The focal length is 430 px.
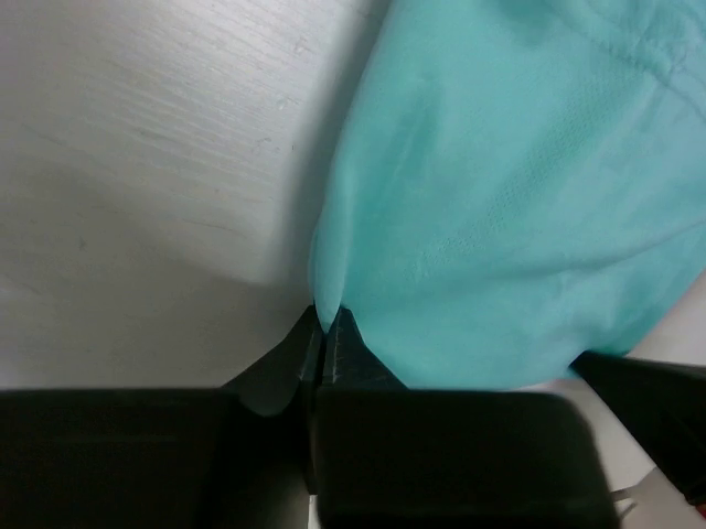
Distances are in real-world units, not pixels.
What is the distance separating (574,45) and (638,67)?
3.3 cm

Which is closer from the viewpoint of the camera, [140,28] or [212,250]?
[140,28]

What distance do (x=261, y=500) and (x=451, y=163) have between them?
113 millimetres

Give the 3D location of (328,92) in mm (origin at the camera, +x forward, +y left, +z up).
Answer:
(110, 4, 45)

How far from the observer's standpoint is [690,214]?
8.41 inches

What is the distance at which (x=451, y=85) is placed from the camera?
0.122 meters

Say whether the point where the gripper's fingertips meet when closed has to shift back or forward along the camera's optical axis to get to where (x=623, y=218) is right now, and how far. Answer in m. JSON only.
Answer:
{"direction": "forward", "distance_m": 0.044}

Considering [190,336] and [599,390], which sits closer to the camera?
[190,336]

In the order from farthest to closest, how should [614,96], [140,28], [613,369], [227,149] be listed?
[613,369] → [614,96] → [227,149] → [140,28]

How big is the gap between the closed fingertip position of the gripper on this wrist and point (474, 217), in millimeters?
62

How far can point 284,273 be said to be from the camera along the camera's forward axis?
5.35 inches

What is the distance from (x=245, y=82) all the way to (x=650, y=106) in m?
0.151

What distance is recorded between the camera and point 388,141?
0.124m

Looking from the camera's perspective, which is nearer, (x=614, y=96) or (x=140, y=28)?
(x=140, y=28)

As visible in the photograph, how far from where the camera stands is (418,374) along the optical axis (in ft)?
0.646

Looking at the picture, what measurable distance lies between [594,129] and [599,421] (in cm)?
33.2

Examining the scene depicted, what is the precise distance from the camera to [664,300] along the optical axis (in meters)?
0.263

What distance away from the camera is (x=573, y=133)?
152mm

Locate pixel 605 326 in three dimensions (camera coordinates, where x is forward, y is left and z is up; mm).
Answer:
(253, -154, -34)

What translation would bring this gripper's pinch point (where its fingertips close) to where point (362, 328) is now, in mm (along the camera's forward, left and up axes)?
(13, -12, -6)

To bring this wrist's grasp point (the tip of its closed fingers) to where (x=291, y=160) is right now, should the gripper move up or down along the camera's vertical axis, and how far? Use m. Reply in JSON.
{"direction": "up", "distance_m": 0.046}

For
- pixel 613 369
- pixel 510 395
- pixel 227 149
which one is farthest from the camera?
pixel 613 369

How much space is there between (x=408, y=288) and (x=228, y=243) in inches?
2.68

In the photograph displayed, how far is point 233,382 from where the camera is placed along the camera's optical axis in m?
0.084

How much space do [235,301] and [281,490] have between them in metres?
0.078

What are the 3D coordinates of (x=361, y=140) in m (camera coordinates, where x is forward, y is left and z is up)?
(0.120, -0.005, 0.035)

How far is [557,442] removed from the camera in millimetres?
32
